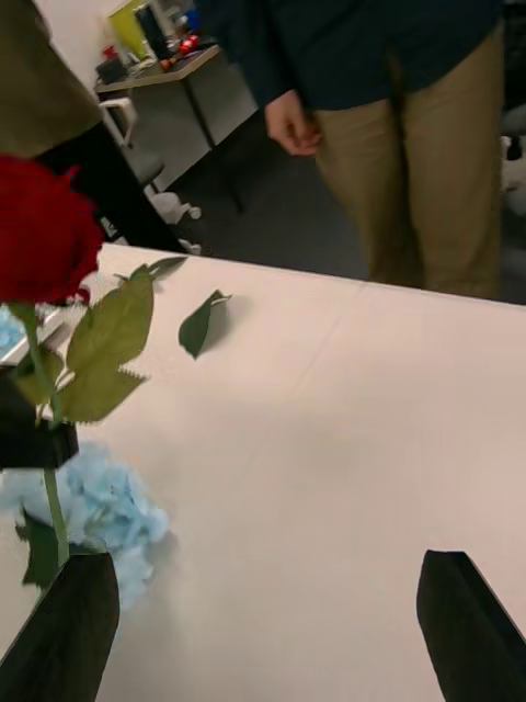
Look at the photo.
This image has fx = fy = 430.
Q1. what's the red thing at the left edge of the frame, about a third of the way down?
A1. It's a red rose on a green stem.

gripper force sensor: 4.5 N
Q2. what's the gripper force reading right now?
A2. The gripper force sensor reads 4.5 N.

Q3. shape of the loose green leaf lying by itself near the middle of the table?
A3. Oval with a pointed tip

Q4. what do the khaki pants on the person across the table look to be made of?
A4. They look like woven fabric, probably cotton.

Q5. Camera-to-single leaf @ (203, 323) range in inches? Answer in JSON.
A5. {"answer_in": 22.9}

